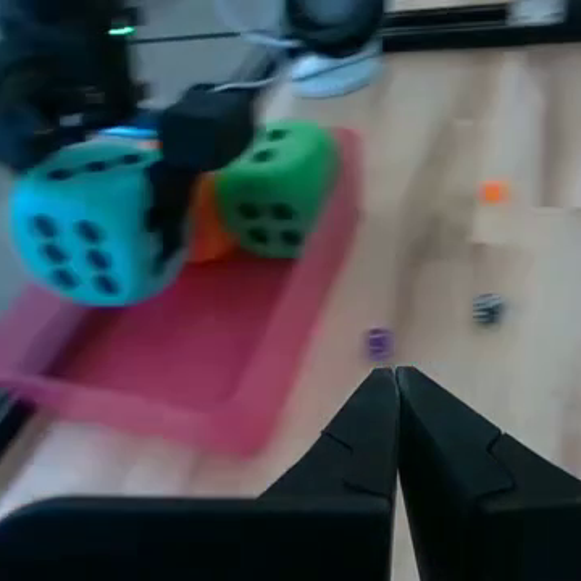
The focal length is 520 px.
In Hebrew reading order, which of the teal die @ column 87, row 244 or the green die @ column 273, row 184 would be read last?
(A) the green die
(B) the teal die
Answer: B
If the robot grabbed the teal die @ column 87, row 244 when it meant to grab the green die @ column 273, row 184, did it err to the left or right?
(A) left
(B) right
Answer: A
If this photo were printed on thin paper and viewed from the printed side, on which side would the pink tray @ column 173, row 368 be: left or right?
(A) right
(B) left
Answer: B
